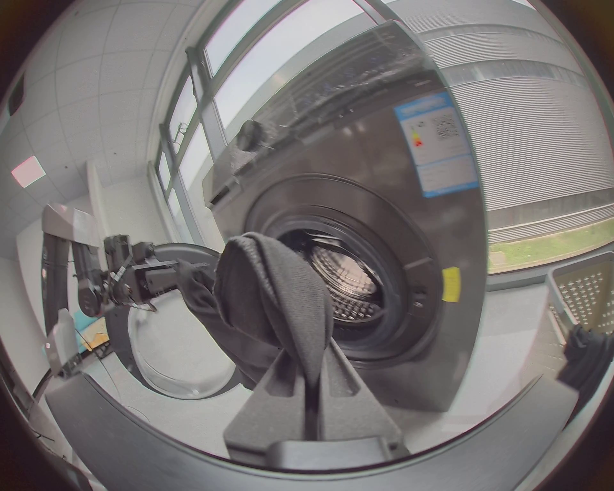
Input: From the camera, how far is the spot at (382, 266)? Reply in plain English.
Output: That's 236 mm.
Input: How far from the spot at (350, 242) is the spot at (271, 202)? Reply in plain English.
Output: The distance is about 166 mm.
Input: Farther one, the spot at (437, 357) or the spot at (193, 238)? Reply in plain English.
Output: It's the spot at (193, 238).
